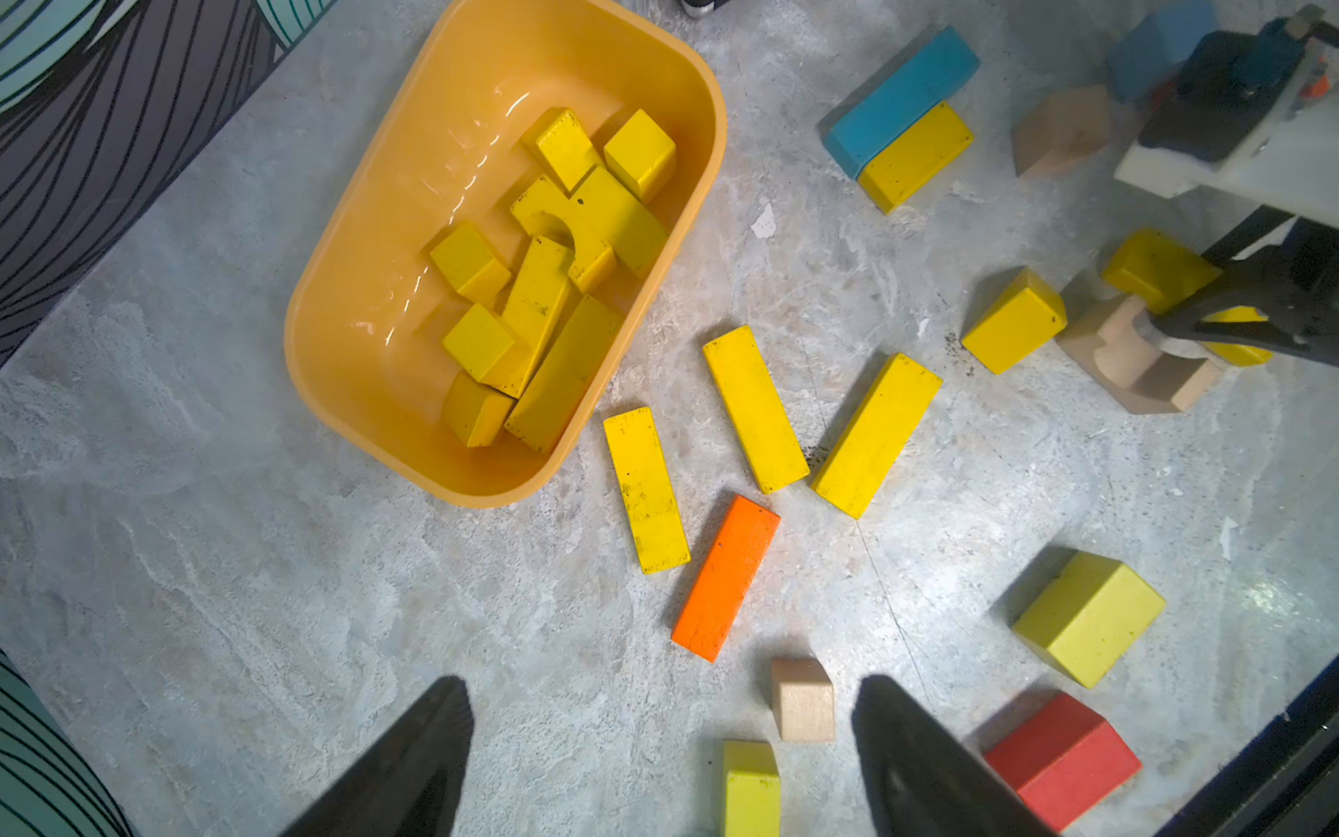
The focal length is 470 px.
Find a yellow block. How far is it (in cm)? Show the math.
Location: (630, 431)
Edges: (623, 497), (671, 484)
Apparent size = √((671 - 623)² + (497 - 484)²) = 50 px
True size ≈ 3.0 cm
Distance from the camera = focal length × true size / apparent size = 470 × 3.0 / 50 = 28.2 cm
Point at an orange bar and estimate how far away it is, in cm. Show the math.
Location: (750, 524)
Edges: (691, 651), (759, 506)
Apparent size = √((759 - 691)² + (651 - 506)²) = 160 px
True size ≈ 8.8 cm
Distance from the camera = focal length × true size / apparent size = 470 × 8.8 / 160 = 25.9 cm
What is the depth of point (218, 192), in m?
0.318
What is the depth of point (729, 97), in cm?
29.7
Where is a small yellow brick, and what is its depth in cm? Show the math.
Location: (1025, 318)
Edges: (993, 303), (1040, 347)
Apparent size = √((1040 - 993)² + (347 - 303)²) = 64 px
True size ≈ 3.4 cm
Distance from the camera = focal length × true size / apparent size = 470 × 3.4 / 64 = 25.0 cm
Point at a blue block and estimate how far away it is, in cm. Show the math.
Location: (932, 77)
Edges: (883, 82), (917, 120)
Apparent size = √((917 - 883)² + (120 - 82)²) = 51 px
True size ≈ 2.9 cm
Distance from the camera = focal length × true size / apparent size = 470 × 2.9 / 51 = 26.7 cm
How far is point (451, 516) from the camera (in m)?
0.298
